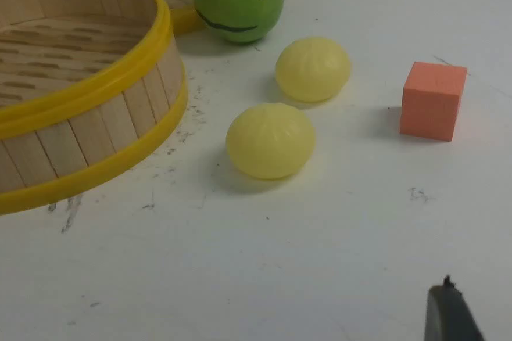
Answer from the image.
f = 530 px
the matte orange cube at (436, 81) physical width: 3.4 cm.
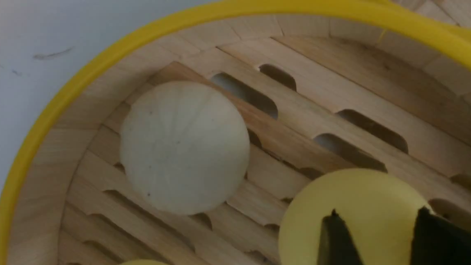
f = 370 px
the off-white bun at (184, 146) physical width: 5.2 cm.
